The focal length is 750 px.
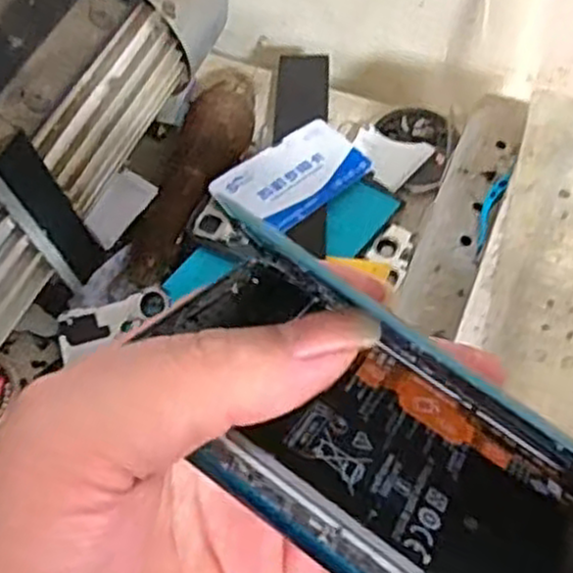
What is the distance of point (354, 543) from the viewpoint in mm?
154

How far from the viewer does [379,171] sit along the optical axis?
453mm

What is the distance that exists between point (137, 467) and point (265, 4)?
0.46m

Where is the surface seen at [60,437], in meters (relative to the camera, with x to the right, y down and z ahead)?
(-0.040, 0.027, 0.138)

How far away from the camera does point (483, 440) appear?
195mm

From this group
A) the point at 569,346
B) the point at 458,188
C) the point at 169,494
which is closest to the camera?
the point at 169,494

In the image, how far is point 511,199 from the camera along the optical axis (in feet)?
0.99

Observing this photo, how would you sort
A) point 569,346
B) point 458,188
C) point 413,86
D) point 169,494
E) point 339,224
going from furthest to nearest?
point 413,86 → point 339,224 → point 458,188 → point 569,346 → point 169,494

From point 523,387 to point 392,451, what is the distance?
10.9 cm

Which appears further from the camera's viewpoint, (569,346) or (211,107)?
(211,107)

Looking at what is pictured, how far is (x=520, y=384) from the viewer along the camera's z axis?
0.27m

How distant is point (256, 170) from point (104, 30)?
0.12 meters

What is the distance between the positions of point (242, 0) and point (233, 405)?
1.512 feet

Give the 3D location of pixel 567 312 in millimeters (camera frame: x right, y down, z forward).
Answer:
(104, 9, 279)

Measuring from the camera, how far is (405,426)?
0.619 ft

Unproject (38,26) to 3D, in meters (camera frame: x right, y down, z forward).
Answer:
(-0.115, -0.121, 0.343)

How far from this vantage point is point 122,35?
0.38 m

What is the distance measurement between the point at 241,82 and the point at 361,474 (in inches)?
13.53

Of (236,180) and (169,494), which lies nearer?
(169,494)

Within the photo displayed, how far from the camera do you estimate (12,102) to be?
0.34 metres

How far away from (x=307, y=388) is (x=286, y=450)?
0.062 feet

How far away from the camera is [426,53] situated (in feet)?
1.69
